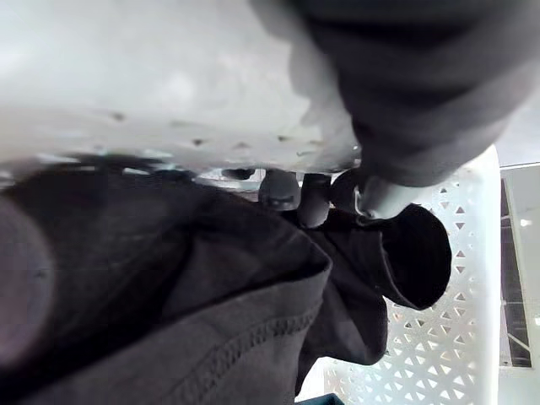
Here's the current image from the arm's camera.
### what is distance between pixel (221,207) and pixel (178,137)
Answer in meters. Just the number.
0.031

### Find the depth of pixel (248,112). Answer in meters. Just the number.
0.058

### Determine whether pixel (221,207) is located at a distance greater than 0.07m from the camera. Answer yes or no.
yes

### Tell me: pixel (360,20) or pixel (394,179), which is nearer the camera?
pixel (360,20)

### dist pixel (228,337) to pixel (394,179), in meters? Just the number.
0.062

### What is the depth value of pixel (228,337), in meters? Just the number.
0.069

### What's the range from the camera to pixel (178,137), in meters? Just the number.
0.062

